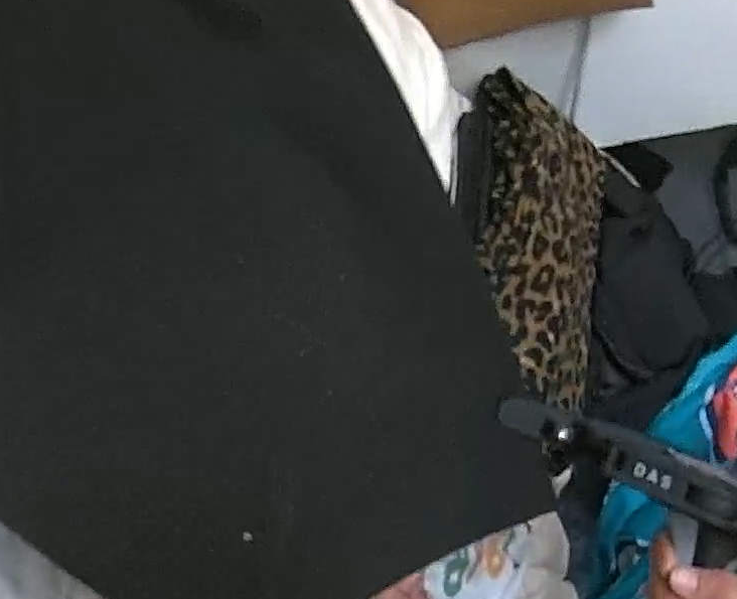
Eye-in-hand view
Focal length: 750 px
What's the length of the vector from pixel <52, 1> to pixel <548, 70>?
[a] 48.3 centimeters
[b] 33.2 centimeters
[a]
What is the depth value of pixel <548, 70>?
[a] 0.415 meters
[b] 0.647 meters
[b]
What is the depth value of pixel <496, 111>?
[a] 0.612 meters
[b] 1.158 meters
[a]
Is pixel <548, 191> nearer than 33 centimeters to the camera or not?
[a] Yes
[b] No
[b]
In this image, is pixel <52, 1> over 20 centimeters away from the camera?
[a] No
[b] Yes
[b]
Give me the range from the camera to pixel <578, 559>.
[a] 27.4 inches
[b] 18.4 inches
[a]
